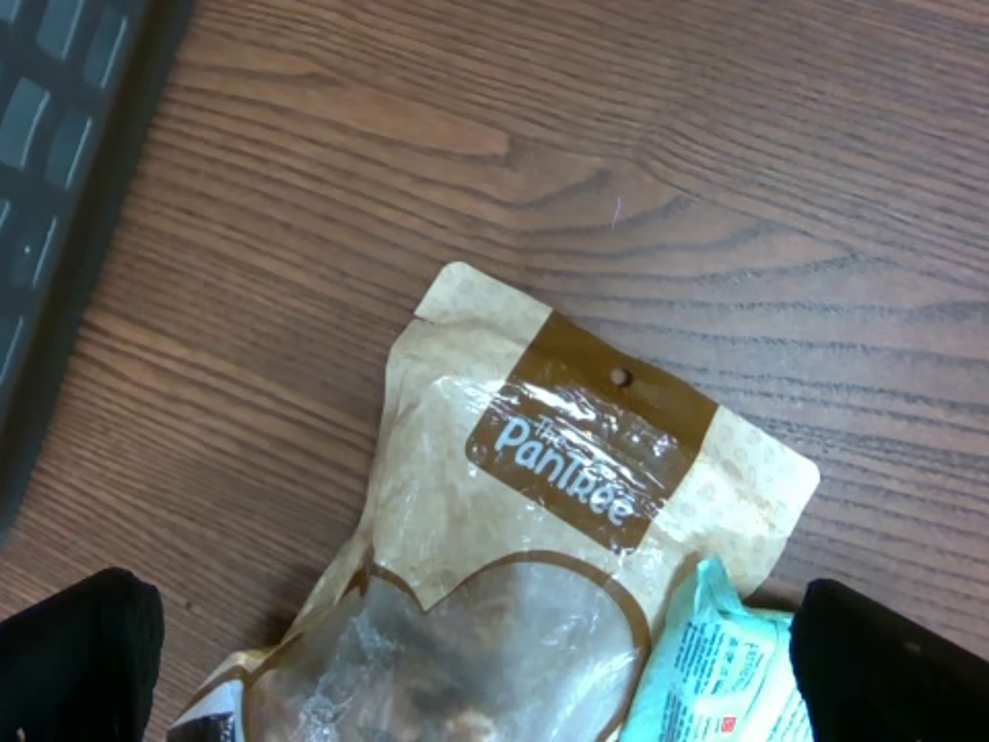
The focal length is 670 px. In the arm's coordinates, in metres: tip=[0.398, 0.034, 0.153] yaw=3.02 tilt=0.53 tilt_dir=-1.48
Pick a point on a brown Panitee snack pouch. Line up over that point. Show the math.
Brown Panitee snack pouch: at (571, 477)
Where the gripper would land: (515, 493)
Gap right in the image ≈ 0.018 m
Gap up in the image ≈ 0.005 m
Image right, in the arm's axes = (cos(yaw), sin(yaw)) = (cos(3.02), sin(3.02)) = (-0.993, 0.121)
Image up, in the arm's axes = (-sin(yaw), cos(yaw)) = (-0.121, -0.993)
Move = gap right × image right + gap up × image up = 0.018 × (-0.993, 0.121) + 0.005 × (-0.121, -0.993) = (-0.018, -0.003) m
Target = tip + move = (0.398, 0.034) + (-0.018, -0.003) = (0.380, 0.031) m
Distance to move = √((-0.018)² + (-0.003)²) = 0.018 m
Lined up already (within 0.02 m)? 0.018 < 0.02, so yes
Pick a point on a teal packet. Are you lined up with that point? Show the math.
Teal packet: at (718, 691)
Where the gripper would land: (515, 493)
Gap right in the image ≈ 0.065 m
Gap up in the image ≈ -0.060 m
Image right, in the arm's axes = (cos(yaw), sin(yaw)) = (cos(3.02), sin(3.02)) = (-0.993, 0.121)
Image up, in the arm's axes = (-sin(yaw), cos(yaw)) = (-0.121, -0.993)
Move = gap right × image right + gap up × image up = 0.065 × (-0.993, 0.121) + (-0.060) × (-0.121, -0.993) = (-0.057, 0.067) m
Target = tip + move = (0.398, 0.034) + (-0.057, 0.067) = (0.341, 0.101) m
Distance to move = √((-0.057)² + 0.067²) = 0.088 m
Lined up (within 0.02 m)? 0.088 ≥ 0.02, so no
